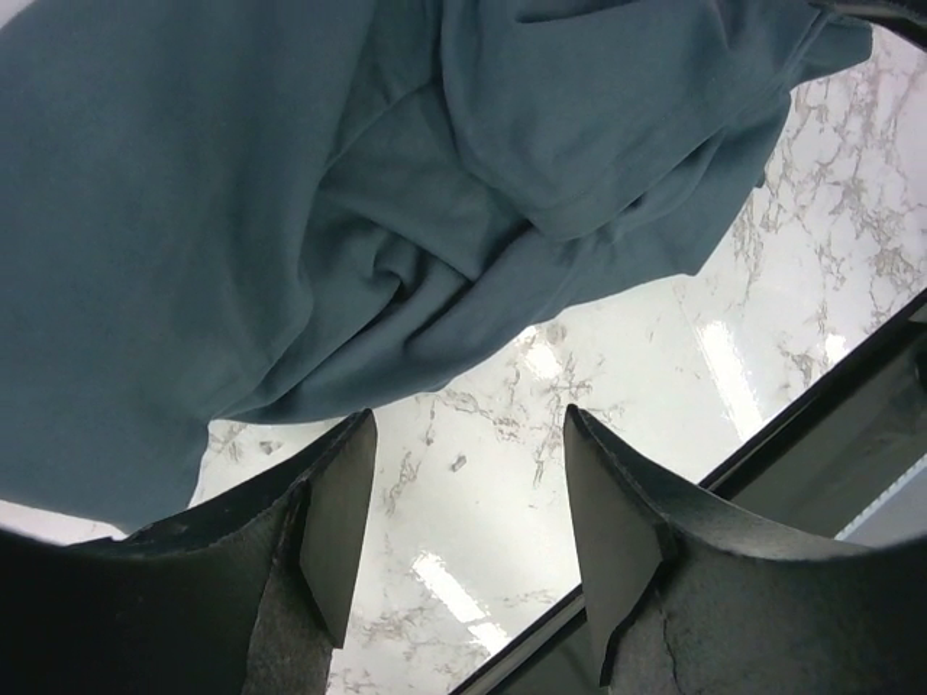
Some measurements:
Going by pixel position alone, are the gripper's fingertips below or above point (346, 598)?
In the picture, the gripper's fingertips are above point (346, 598).

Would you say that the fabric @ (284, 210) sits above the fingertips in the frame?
Yes.

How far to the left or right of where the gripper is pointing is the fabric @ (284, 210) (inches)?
In the left-right direction, the fabric @ (284, 210) is displaced from the claw by 2.9 inches left.

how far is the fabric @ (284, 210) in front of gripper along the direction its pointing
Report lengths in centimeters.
Counting only the direction the gripper points, the fabric @ (284, 210) is ahead of the jaw tips by 11.0 centimeters.

